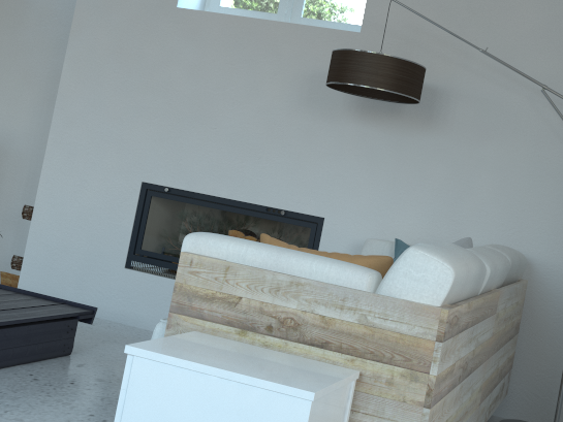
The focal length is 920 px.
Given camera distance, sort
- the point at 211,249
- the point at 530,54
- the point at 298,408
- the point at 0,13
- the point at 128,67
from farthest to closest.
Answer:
the point at 0,13
the point at 128,67
the point at 530,54
the point at 211,249
the point at 298,408

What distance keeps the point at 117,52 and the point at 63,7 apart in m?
1.01

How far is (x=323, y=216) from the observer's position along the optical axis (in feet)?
16.2

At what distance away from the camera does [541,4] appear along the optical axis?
456 centimetres

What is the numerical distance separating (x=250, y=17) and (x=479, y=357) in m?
2.95

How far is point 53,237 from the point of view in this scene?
5518 mm

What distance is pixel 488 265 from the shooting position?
315 cm

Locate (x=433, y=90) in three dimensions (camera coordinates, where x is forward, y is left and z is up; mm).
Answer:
(4747, -797, 635)

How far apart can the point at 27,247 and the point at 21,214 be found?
72cm

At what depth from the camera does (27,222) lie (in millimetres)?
6214

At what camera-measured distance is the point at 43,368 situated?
3997 mm

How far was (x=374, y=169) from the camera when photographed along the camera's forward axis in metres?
4.84

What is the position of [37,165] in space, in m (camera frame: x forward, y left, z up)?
(6.21, 1.59, 0.30)

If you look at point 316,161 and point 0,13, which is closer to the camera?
point 316,161

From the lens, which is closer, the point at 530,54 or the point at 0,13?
the point at 530,54

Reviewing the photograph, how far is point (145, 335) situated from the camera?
5096 millimetres

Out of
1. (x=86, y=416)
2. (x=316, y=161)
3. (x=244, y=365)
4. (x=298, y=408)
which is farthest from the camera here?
(x=316, y=161)

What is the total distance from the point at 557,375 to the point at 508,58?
1.62 metres

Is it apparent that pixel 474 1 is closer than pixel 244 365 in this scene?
No

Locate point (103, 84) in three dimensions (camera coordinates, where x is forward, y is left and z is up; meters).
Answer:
(5.44, 1.03, 0.74)

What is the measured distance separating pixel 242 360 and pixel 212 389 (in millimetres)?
156

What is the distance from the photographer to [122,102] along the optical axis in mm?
5395

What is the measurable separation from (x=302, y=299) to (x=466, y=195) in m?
2.30
